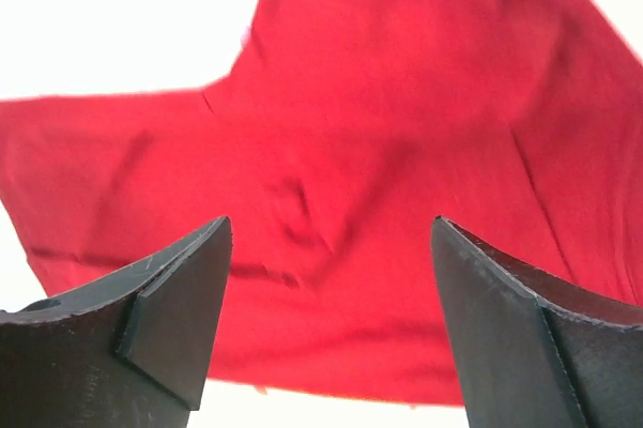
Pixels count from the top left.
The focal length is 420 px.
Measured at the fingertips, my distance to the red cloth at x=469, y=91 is 13.4 cm.
